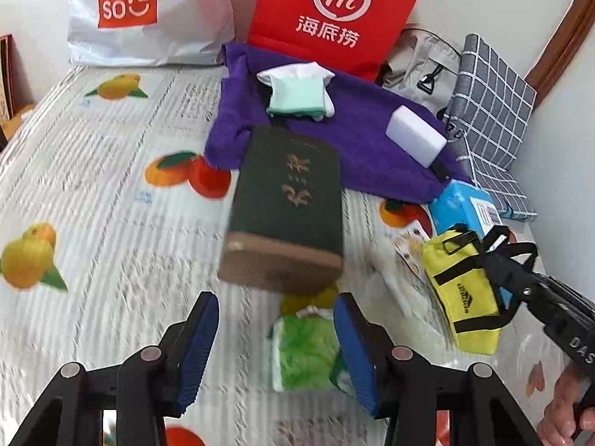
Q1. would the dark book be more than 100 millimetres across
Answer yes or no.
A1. No

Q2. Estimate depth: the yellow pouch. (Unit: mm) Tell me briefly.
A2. The camera is 195 millimetres from the yellow pouch.

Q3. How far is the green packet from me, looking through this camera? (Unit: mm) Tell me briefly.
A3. 176 millimetres.

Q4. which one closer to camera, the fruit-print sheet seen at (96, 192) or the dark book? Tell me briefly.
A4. Should be the dark book.

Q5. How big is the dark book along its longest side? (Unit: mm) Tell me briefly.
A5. Maybe 131 millimetres.

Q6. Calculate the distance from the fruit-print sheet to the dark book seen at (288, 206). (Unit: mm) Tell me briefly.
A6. About 175 millimetres.

